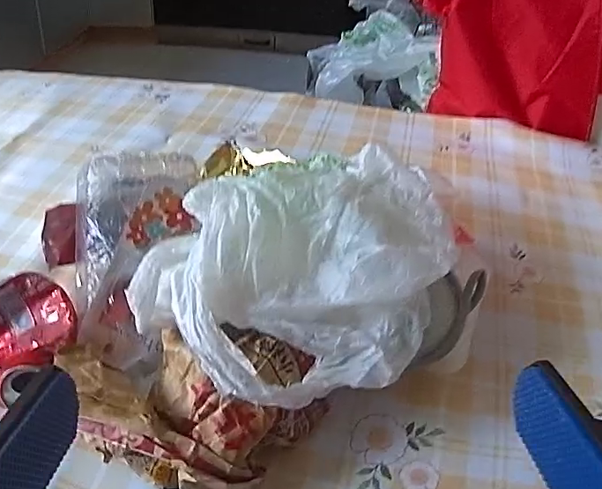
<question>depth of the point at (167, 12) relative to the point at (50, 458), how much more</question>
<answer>198.4 cm</answer>
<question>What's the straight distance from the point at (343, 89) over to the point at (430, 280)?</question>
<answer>104.9 cm</answer>
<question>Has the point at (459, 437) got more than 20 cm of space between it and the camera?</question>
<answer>Yes</answer>
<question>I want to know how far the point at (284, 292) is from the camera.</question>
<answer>30.5 cm</answer>
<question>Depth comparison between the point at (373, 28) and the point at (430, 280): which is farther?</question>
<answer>The point at (373, 28)</answer>
